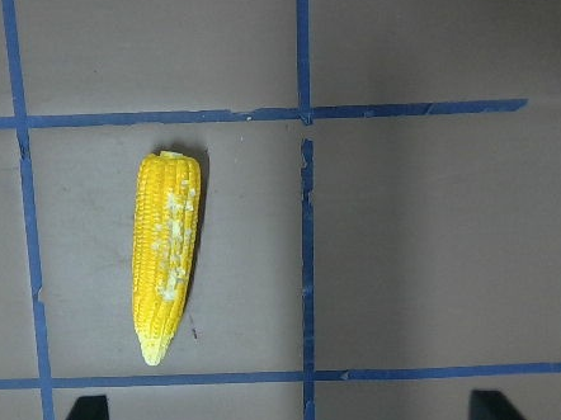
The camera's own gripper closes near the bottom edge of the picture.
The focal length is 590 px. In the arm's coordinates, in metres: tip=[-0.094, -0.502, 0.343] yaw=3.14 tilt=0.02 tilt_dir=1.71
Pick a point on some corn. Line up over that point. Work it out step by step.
Corn: pixel (168, 188)
Where the gripper would land: (254, 207)
Gap right in the picture ≈ -0.068 m
Gap up in the picture ≈ 0.023 m
Picture right, in the arm's axes = (cos(yaw), sin(yaw)) = (cos(3.14), sin(3.14)) = (-1.000, 0.002)
Picture up, in the arm's axes = (-sin(yaw), cos(yaw)) = (-0.002, -1.000)
Move = gap right · picture right + gap up · picture up = -0.068 · (-1.000, 0.002) + 0.023 · (-0.002, -1.000) = (0.068, -0.023) m
New position = tip + move = (-0.094, -0.502) + (0.068, -0.023) = (-0.026, -0.525) m
Length of the move = √(0.068² + (-0.023)²) = 0.072 m
Already lined up (within 0.02 m)? 0.072 ≥ 0.02, so no
